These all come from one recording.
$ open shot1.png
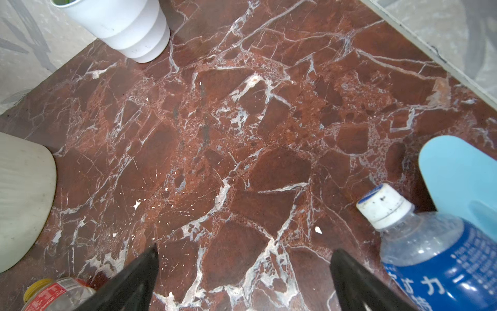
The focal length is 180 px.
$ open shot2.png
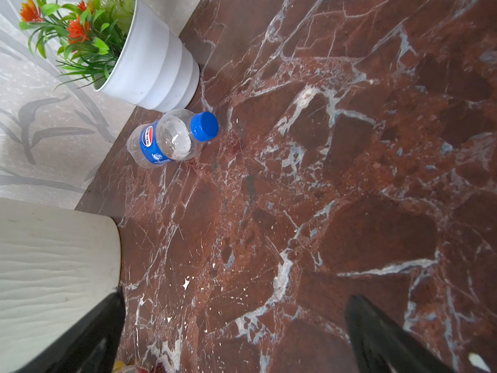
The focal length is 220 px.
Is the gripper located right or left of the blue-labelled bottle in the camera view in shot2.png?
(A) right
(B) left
(A)
